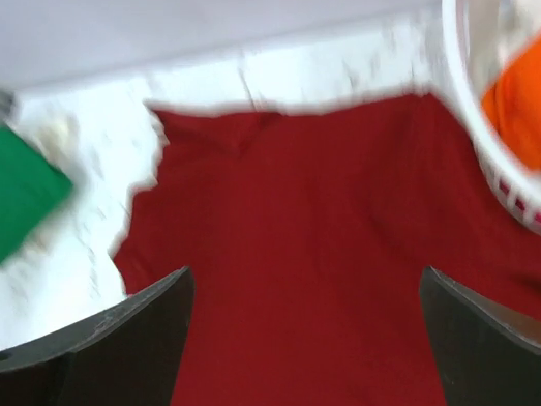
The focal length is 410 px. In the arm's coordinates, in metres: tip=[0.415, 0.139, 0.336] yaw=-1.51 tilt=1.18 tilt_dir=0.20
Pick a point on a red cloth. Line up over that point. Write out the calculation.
Red cloth: pixel (308, 222)
Where the gripper would land: (406, 322)
Error right in the picture ~ -0.107 m
Error up in the picture ~ 0.122 m
Picture right, in the arm's axes = (cos(yaw), sin(yaw)) = (cos(-1.51), sin(-1.51)) = (0.061, -0.998)
Picture up, in the arm's axes = (-sin(yaw), cos(yaw)) = (0.998, 0.061)
Move = error right * picture right + error up * picture up = -0.107 * (0.061, -0.998) + 0.122 * (0.998, 0.061) = (0.115, 0.114) m
New position = tip + move = (0.415, 0.139) + (0.115, 0.114) = (0.530, 0.253) m
Distance to move = sqrt(0.115**2 + 0.114**2) = 0.162 m
Lined up to begin with (within 0.02 m)? 0.162 >= 0.02, so no
